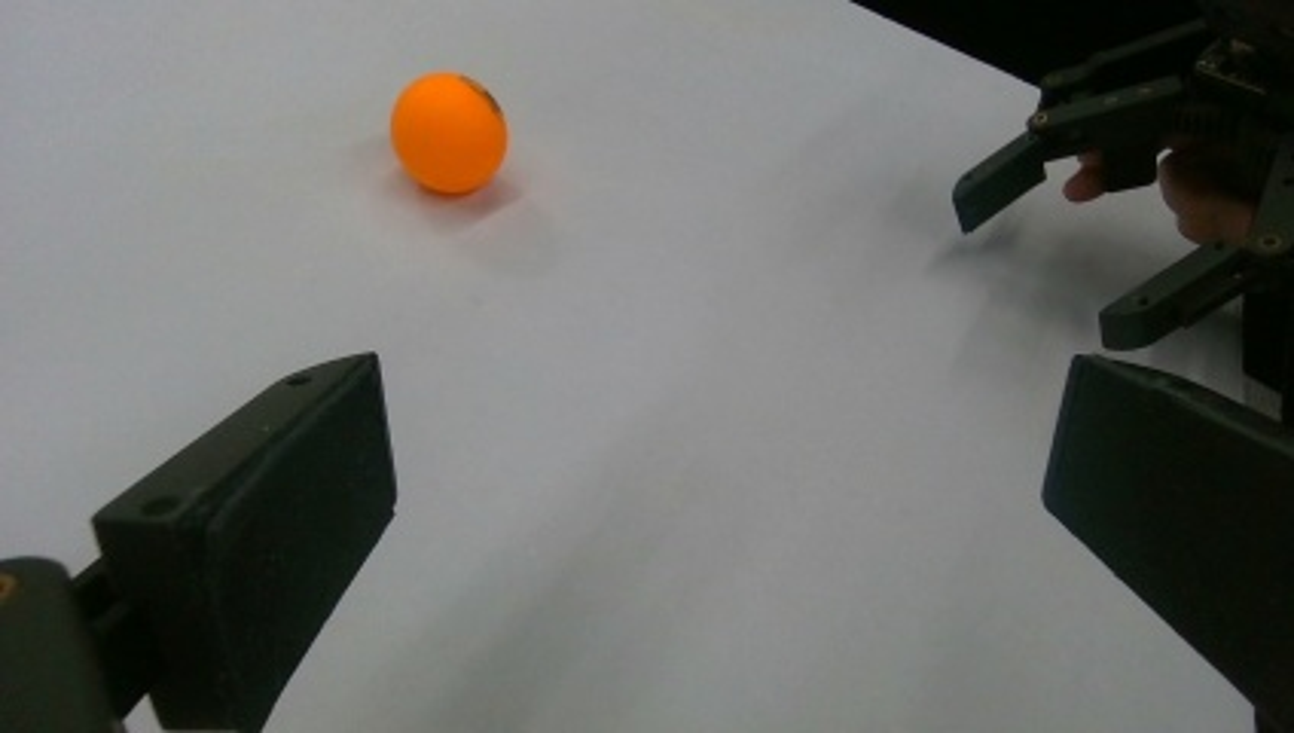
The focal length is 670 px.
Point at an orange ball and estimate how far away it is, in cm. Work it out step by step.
Location: (447, 114)
Edges: (448, 74), (448, 193)
Size in the image = 193 - 74 = 119 px
True size ≈ 3.9 cm
Depth = focal length × true size / size in the image = 670 × 3.9 / 119 = 22.0 cm
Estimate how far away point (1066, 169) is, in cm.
35.9
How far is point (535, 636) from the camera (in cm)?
15.5
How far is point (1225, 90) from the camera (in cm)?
23.4
